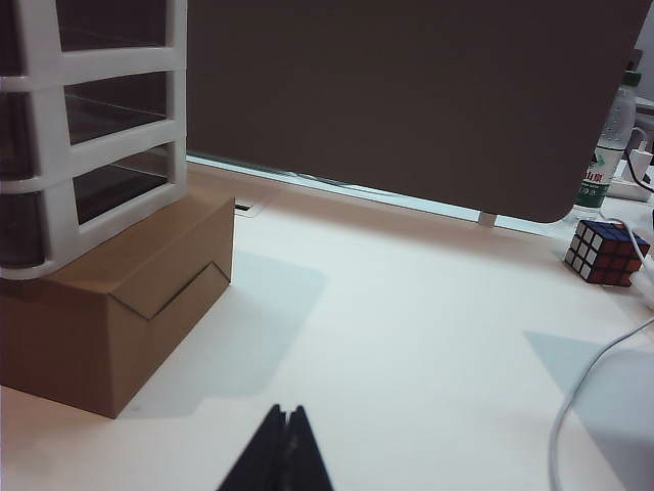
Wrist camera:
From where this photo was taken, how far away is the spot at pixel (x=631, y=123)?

0.697 meters

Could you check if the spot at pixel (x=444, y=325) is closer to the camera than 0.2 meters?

No

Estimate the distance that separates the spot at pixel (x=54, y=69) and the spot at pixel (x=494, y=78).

0.503 meters

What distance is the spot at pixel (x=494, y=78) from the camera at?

0.579 meters

